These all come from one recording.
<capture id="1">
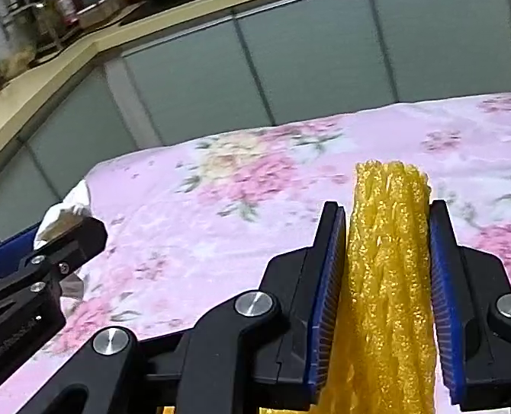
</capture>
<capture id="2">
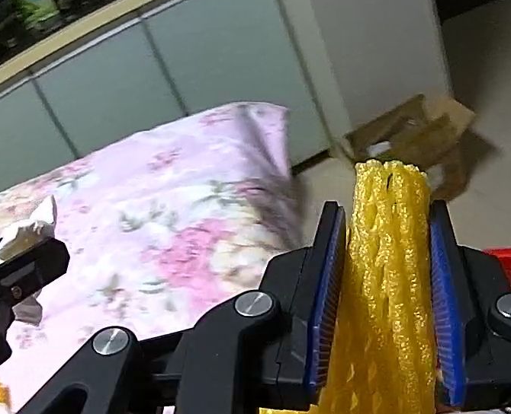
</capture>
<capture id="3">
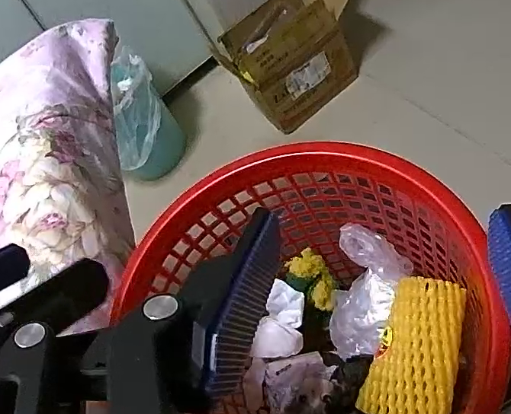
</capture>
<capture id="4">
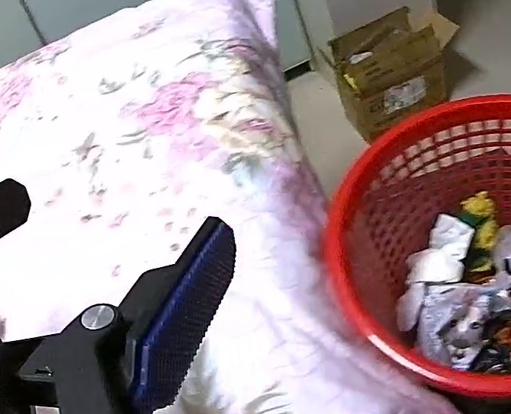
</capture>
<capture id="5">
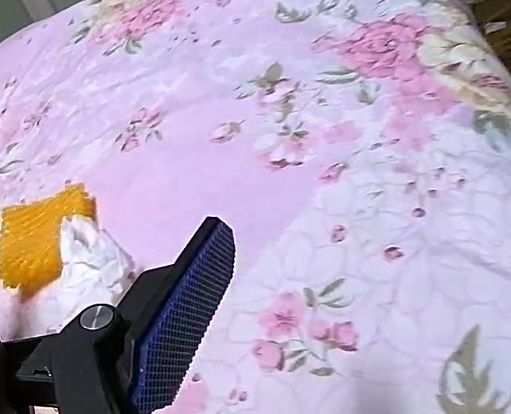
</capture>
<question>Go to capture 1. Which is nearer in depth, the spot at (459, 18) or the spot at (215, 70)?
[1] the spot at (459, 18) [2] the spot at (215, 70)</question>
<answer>1</answer>
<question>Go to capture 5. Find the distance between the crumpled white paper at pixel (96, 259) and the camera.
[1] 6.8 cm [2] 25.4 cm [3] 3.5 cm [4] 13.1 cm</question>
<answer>2</answer>
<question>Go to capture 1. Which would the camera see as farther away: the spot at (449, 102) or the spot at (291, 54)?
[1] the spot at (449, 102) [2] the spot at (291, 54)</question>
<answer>2</answer>
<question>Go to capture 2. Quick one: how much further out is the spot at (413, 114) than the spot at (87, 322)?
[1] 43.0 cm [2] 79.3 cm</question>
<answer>2</answer>
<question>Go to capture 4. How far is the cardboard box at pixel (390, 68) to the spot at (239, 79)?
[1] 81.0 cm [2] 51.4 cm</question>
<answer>1</answer>
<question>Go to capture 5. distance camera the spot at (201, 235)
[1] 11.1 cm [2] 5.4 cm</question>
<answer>1</answer>
